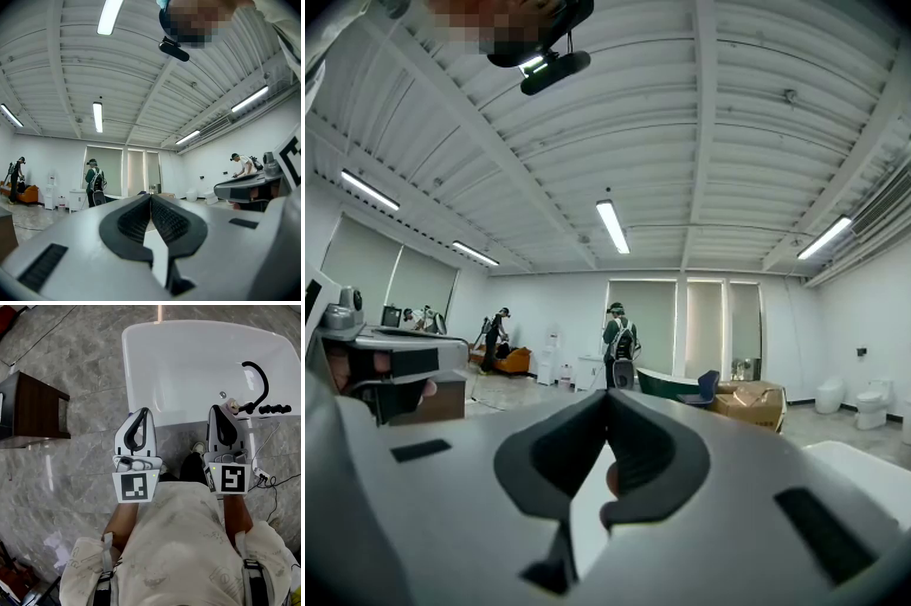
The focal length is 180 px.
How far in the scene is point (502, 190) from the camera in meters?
2.133

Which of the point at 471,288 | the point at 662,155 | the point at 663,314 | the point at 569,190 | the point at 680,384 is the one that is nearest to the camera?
the point at 662,155

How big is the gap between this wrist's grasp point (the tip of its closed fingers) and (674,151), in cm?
220.8

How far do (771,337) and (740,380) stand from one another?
1136mm

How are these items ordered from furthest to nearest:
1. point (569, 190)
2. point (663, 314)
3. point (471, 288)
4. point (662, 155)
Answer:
1. point (471, 288)
2. point (663, 314)
3. point (569, 190)
4. point (662, 155)

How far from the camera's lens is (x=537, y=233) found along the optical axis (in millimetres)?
3311

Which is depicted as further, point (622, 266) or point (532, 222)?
point (622, 266)

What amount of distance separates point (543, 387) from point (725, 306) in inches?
172.59

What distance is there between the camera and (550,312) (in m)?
4.634

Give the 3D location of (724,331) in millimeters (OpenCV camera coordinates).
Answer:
(2499, 595, 3426)

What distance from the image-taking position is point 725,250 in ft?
10.020

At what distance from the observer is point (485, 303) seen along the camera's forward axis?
17.919ft

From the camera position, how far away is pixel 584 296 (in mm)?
4489

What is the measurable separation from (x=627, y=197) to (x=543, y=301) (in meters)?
3.562

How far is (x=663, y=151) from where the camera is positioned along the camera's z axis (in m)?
1.471

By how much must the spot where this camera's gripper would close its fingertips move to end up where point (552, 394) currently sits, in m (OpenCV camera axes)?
(-1.087, 1.768, 3.143)

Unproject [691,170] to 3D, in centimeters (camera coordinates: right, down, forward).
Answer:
(92.9, -149.0, 162.5)

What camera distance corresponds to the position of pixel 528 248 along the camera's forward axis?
3976 mm

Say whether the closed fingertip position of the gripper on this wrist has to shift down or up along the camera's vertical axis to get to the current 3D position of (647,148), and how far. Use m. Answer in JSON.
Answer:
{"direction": "up", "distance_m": 1.630}

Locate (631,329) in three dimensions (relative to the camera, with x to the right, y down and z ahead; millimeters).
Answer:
(344, 397, 2630)

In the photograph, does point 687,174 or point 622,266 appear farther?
point 622,266

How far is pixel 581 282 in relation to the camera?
181.91 inches

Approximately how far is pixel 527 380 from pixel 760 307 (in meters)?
5.646

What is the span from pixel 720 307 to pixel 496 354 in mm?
5449

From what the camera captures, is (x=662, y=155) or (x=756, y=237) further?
(x=756, y=237)

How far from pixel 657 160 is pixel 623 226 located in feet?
4.324

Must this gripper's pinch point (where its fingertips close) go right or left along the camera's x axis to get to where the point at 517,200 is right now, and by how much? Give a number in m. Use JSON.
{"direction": "left", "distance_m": 1.386}
